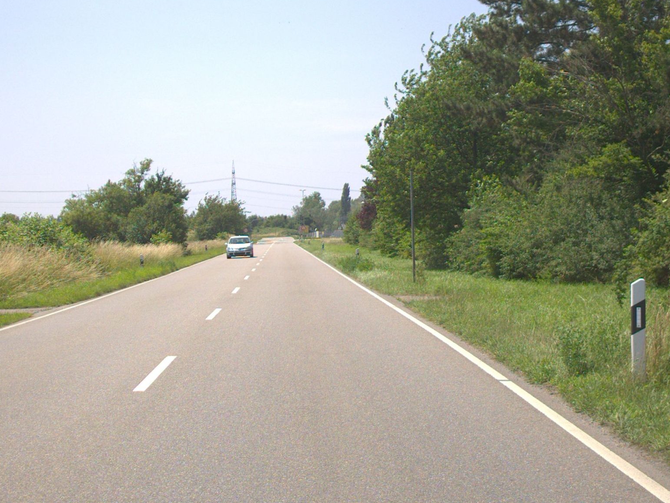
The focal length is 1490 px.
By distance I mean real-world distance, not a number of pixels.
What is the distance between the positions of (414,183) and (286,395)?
1906 inches

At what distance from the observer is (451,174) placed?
61166 mm

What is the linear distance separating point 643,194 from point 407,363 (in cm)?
2017

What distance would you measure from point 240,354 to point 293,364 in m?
1.49

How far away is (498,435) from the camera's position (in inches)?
436

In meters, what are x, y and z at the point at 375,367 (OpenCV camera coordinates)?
(0.46, 1.29, 16.66)

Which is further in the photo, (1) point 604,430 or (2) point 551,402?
(2) point 551,402

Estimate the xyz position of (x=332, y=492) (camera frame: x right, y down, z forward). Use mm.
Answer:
(-17, 1406, 8785)

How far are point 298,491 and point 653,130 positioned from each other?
2809cm

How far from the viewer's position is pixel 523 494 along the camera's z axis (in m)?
8.78

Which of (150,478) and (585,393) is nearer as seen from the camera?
(150,478)

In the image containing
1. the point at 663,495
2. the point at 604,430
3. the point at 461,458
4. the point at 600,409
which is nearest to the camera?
the point at 663,495

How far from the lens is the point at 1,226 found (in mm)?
52360

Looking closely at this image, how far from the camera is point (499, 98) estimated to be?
2478 inches

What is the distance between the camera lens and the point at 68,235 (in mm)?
51960

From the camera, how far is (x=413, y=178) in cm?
6312

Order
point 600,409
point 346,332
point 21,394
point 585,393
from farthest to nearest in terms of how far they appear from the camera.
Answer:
point 346,332 → point 21,394 → point 585,393 → point 600,409

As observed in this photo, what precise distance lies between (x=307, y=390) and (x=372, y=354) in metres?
4.25

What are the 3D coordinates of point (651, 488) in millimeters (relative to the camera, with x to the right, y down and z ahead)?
(1886, 1405, 8927)

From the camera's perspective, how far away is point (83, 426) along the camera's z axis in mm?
11550

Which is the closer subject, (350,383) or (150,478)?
(150,478)

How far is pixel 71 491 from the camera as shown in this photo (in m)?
8.64

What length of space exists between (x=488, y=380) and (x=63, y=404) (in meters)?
4.52
